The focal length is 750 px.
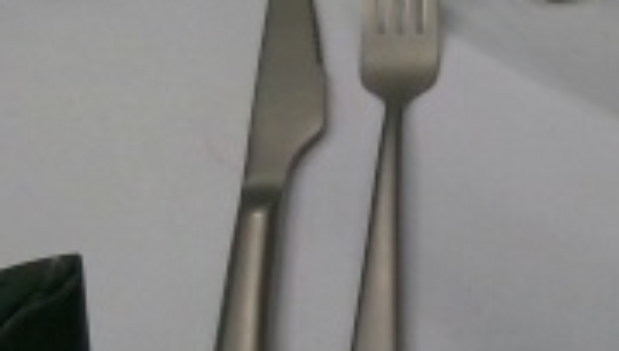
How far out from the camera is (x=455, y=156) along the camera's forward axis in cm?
19.5

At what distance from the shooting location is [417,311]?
0.542 feet

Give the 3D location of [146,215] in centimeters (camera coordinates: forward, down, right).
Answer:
(19.8, 1.1, -4.2)

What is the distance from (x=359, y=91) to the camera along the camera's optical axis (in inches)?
8.57

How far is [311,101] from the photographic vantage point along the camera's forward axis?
0.214 metres

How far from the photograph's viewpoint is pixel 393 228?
0.589 ft

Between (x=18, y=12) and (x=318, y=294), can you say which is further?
(x=18, y=12)

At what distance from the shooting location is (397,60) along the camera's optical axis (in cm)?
22.1

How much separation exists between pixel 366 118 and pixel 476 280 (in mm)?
61

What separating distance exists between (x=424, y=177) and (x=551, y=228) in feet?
0.116

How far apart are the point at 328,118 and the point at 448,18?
5.6 centimetres

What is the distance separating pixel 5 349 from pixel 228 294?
0.339 ft

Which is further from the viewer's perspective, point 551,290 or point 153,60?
point 153,60

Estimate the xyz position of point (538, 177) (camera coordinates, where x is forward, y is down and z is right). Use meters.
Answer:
(0.186, 0.000, 0.058)

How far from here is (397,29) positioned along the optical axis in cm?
23.2

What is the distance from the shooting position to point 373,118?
0.685 feet

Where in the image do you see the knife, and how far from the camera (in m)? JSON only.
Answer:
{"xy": [266, 239], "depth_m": 0.182}

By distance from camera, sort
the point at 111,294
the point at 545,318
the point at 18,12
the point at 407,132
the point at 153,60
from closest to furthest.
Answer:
the point at 545,318
the point at 111,294
the point at 407,132
the point at 153,60
the point at 18,12
